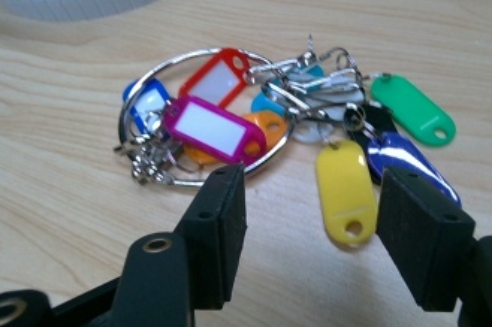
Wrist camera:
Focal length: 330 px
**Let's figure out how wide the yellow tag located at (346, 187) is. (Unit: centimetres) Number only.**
2.1

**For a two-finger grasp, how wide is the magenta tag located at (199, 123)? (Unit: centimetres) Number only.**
2.0

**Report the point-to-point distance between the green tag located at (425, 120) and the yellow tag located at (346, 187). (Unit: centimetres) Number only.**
5.6

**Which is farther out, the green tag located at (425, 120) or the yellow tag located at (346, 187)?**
green tag

